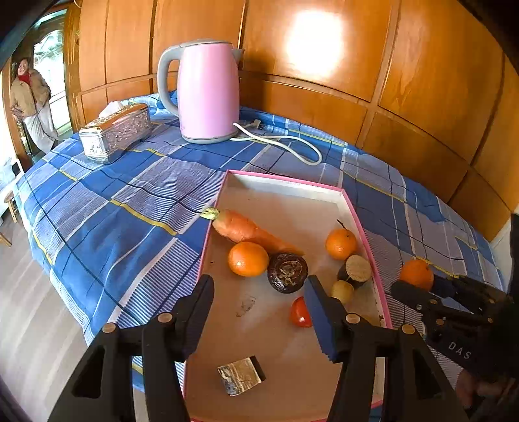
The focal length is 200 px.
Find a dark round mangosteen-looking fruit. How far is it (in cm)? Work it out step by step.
Position in the image: (286, 273)
Opposite edges: (281, 293), (292, 253)
Size in the image = sqrt((292 - 281)**2 + (293 - 253)**2) = 41 px
Physical size ~ 4.2 cm
Depth = focal length * physical size / size in the image = 200 * 4.2 / 41 = 20.5 cm
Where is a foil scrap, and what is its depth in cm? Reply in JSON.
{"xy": [241, 375], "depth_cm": 11.3}
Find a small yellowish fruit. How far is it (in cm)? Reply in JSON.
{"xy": [343, 291], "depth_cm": 18.2}
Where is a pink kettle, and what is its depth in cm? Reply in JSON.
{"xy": [208, 91], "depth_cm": 33.4}
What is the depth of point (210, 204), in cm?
27.5
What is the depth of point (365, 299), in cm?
19.8
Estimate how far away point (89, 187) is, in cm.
28.3
